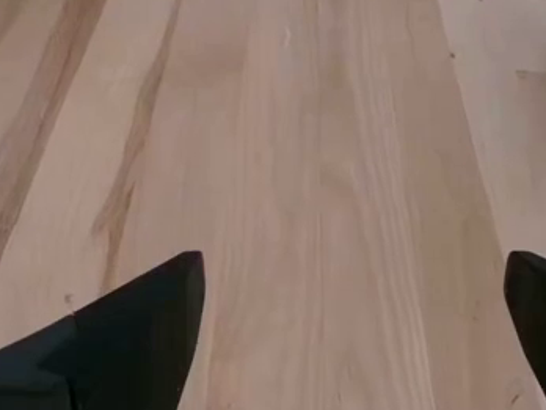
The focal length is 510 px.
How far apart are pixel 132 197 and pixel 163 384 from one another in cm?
17.3

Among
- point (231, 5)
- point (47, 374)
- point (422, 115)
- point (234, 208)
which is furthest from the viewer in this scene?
point (231, 5)

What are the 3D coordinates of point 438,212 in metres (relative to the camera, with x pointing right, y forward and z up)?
(0.088, 0.264, -0.004)

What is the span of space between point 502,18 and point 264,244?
0.277 m

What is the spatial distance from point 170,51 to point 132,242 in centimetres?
13.4

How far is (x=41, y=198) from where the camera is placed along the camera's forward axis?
244 millimetres

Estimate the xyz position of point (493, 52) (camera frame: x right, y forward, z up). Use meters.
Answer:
(0.158, 0.349, 0.109)

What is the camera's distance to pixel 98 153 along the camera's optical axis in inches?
10.33

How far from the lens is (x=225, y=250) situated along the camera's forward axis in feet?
0.783

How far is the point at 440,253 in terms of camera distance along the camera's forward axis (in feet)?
0.818

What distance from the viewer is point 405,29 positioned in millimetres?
351

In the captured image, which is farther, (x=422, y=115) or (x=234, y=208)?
(x=422, y=115)

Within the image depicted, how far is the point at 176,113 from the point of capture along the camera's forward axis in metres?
0.283

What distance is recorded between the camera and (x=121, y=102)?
0.283 metres

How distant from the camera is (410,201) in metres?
0.266

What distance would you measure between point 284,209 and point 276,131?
5.2cm

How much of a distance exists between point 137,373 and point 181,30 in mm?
284

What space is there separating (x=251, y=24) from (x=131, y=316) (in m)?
0.293

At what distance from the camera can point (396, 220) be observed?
0.258 meters

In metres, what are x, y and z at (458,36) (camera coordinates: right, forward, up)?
(0.134, 0.354, 0.121)

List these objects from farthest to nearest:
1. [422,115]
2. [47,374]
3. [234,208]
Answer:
[422,115]
[234,208]
[47,374]

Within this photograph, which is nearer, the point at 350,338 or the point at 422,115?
the point at 350,338
